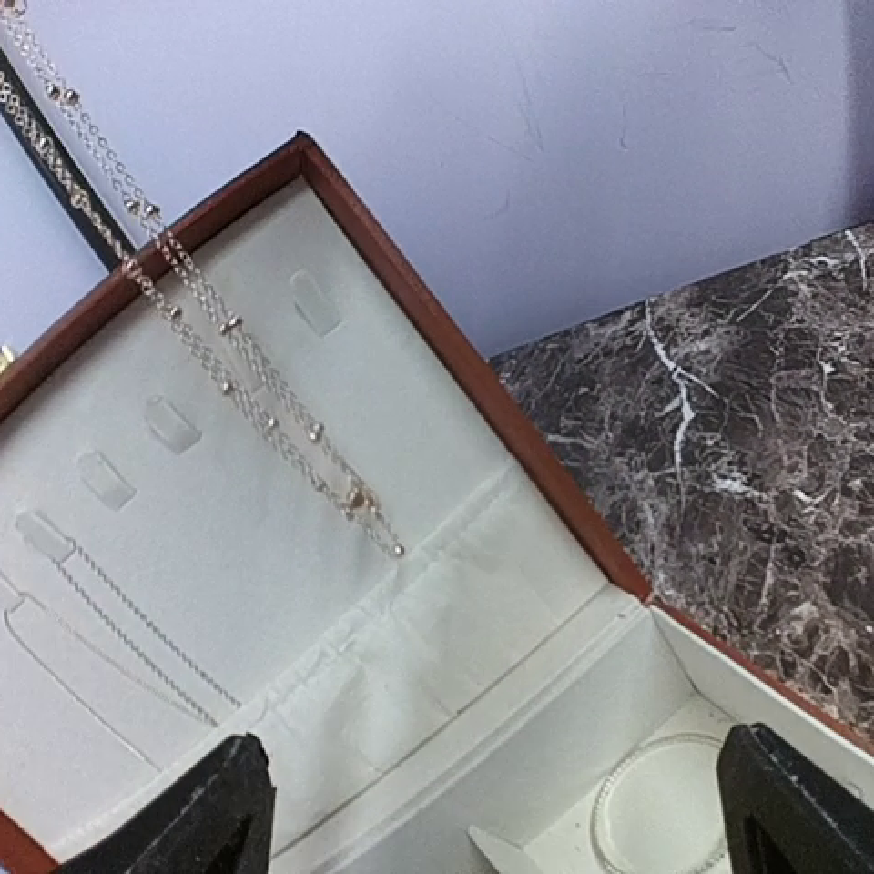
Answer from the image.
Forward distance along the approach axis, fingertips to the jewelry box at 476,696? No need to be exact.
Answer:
7cm along the approach axis.
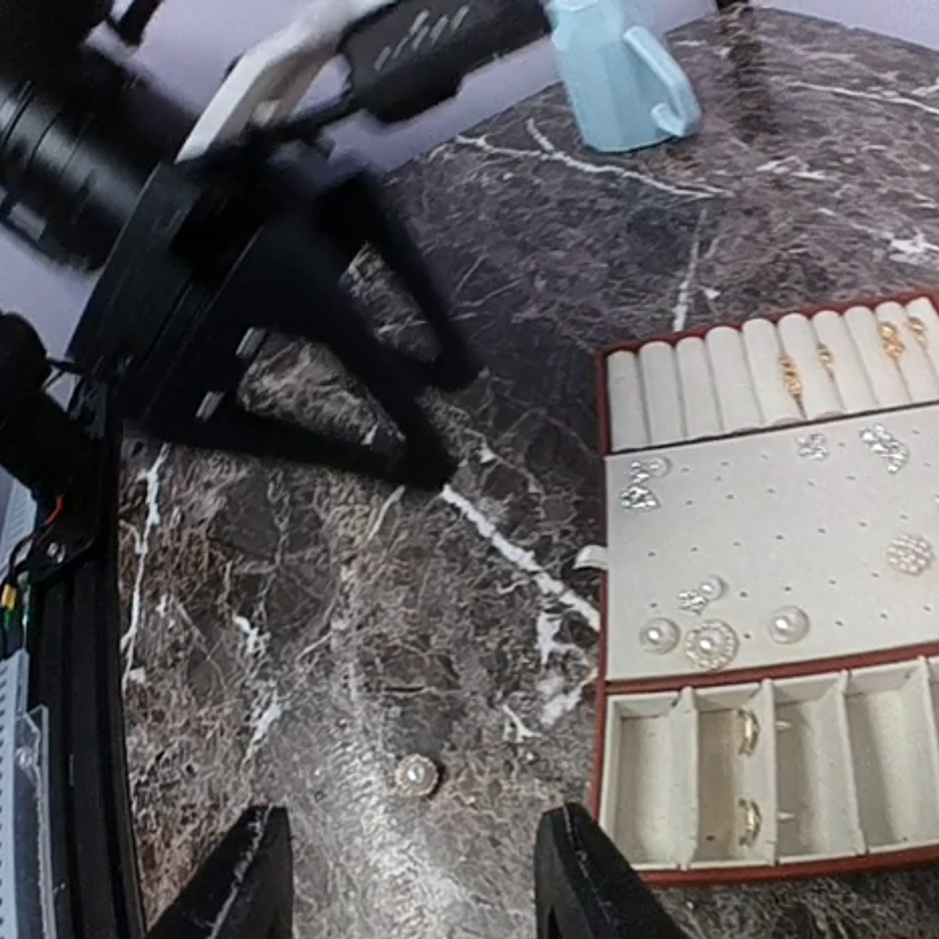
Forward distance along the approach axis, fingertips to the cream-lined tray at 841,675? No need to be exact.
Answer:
7cm along the approach axis.
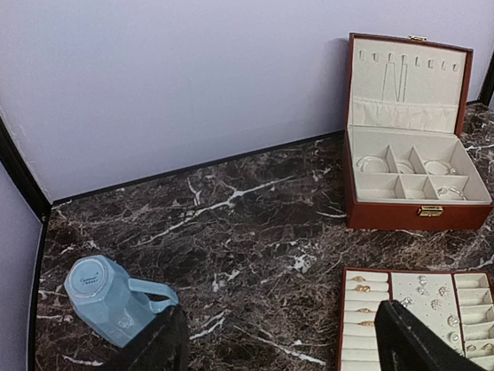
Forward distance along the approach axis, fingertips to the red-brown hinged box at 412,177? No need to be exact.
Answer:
35cm along the approach axis.
